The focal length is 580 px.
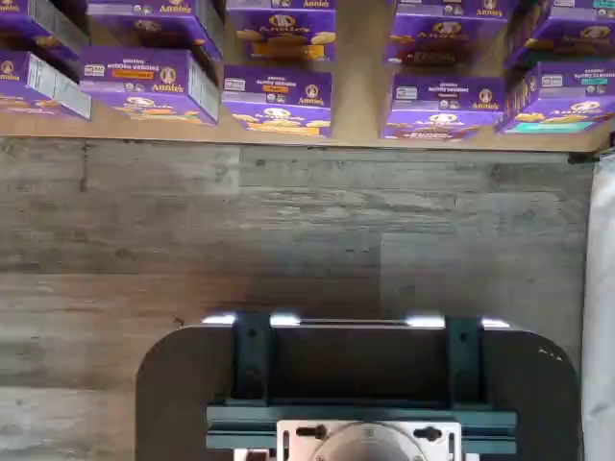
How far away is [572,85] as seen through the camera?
0.72 meters

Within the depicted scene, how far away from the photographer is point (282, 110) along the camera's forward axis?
75.0 centimetres

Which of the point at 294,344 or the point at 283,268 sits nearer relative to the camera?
the point at 294,344

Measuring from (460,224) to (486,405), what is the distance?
0.44m

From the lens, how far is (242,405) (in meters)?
0.61

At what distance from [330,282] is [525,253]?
0.34 m

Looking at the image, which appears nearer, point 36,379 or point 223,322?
point 223,322

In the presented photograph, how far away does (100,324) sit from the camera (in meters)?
1.02

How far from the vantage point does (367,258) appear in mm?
999

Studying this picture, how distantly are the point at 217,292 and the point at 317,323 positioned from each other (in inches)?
13.86

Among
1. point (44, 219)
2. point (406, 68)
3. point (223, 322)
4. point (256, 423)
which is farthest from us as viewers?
point (44, 219)

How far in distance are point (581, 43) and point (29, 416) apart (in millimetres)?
1066

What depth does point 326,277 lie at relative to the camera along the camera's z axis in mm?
1002

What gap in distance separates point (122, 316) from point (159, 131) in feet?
1.08

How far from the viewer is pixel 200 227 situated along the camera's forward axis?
101.0cm

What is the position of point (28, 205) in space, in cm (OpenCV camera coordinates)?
(-50.3, -6.3, 102.2)

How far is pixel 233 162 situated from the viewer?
3.300 ft

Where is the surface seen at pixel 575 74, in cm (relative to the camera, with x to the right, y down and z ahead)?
(31.9, -20.5, 71.7)

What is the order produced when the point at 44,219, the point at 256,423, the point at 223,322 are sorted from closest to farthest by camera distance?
1. the point at 256,423
2. the point at 223,322
3. the point at 44,219

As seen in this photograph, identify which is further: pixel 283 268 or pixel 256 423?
pixel 283 268

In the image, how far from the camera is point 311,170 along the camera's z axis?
3.283ft

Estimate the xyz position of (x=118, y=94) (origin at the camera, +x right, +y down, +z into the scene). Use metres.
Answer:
(-0.252, -0.187, 0.745)

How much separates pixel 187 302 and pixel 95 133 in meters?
0.32
